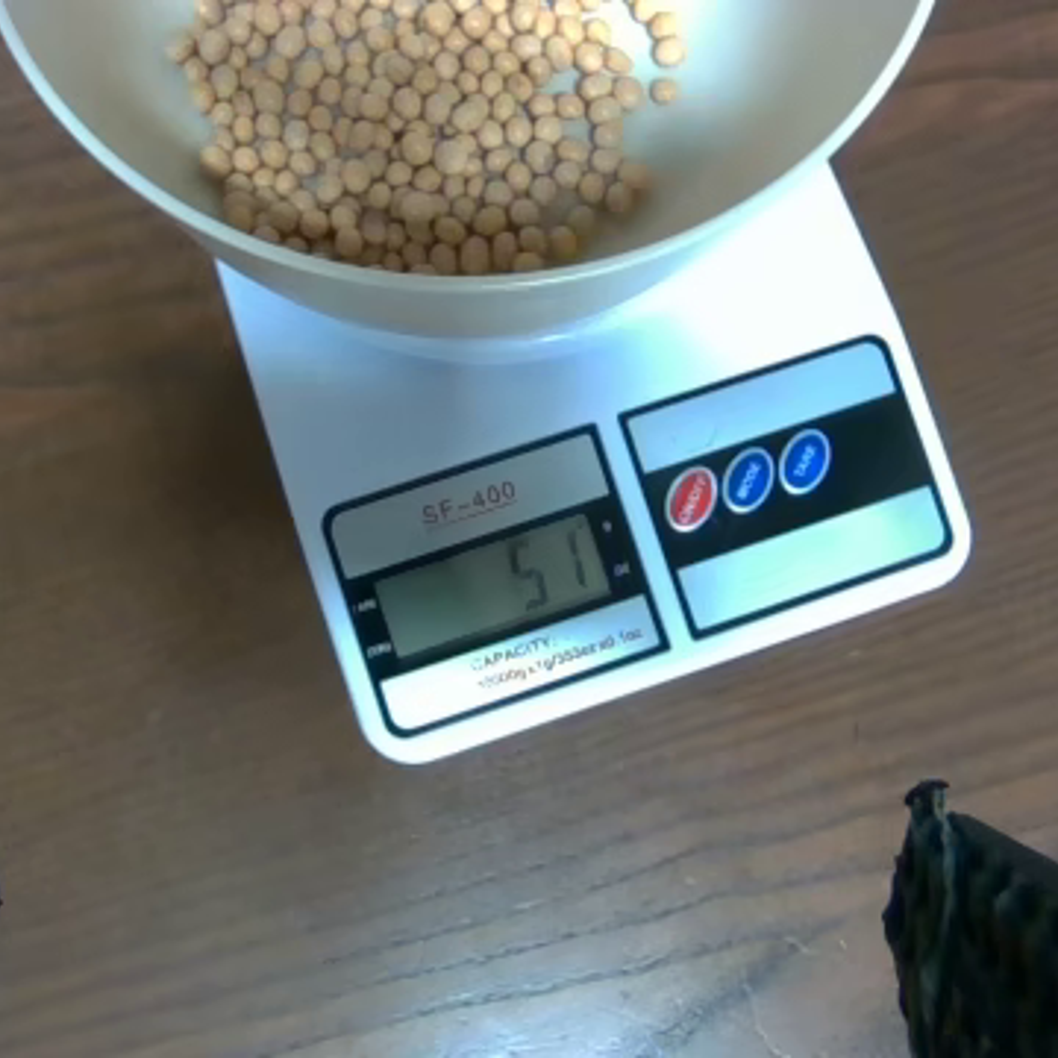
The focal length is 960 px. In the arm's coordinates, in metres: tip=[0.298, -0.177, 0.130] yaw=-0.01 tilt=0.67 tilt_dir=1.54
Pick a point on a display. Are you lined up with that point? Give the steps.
Display: at (530, 574)
Spot straight below the gripper: (427, 792)
Offset right in the image ≈ 0.022 m
Offset up in the image ≈ 0.050 m
Image right, in the arm's axes = (cos(yaw), sin(yaw)) = (cos(-0.01), sin(-0.01)) = (1.000, -0.010)
Image up, in the arm's axes = (-sin(yaw), cos(yaw)) = (0.010, 1.000)
Move = offset right * image right + offset up * image up = 0.022 * (1.000, -0.010) + 0.050 * (0.010, 1.000) = (0.022, 0.050) m
Goal = tip + move = (0.298, -0.177) + (0.022, 0.050) = (0.320, -0.127) m
Length of the move = sqrt(0.022^2 + 0.050^2) = 0.055 m
Lined up (within 0.02 m)? 0.055 >= 0.02, so no
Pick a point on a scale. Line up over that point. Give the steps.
Scale: at (601, 512)
Spot straight below the gripper: (427, 792)
Offset right in the image ≈ 0.039 m
Offset up in the image ≈ 0.064 m
Image right, in the arm's axes = (cos(yaw), sin(yaw)) = (cos(-0.01), sin(-0.01)) = (1.000, -0.010)
Image up, in the arm's axes = (-sin(yaw), cos(yaw)) = (0.010, 1.000)
Move = offset right * image right + offset up * image up = 0.039 * (1.000, -0.010) + 0.064 * (0.010, 1.000) = (0.040, 0.064) m
Goal = tip + move = (0.298, -0.177) + (0.040, 0.064) = (0.338, -0.113) m
Length of the move = sqrt(0.040^2 + 0.064^2) = 0.075 m
Lined up before the move (within 0.02 m)? 0.075 >= 0.02, so no
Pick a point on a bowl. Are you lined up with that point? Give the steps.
Bowl: at (792, 72)
Spot straight below the gripper: (427, 792)
Offset right in the image ≈ 0.074 m
Offset up in the image ≈ 0.148 m
Image right, in the arm's axes = (cos(yaw), sin(yaw)) = (cos(-0.01), sin(-0.01)) = (1.000, -0.010)
Image up, in the arm's axes = (-sin(yaw), cos(yaw)) = (0.010, 1.000)
Move = offset right * image right + offset up * image up = 0.074 * (1.000, -0.010) + 0.148 * (0.010, 1.000) = (0.075, 0.147) m
Goal = tip + move = (0.298, -0.177) + (0.075, 0.147) = (0.373, -0.030) m
Length of the move = sqrt(0.075^2 + 0.147^2) = 0.165 m
Lined up (within 0.02 m)? 0.165 >= 0.02, so no
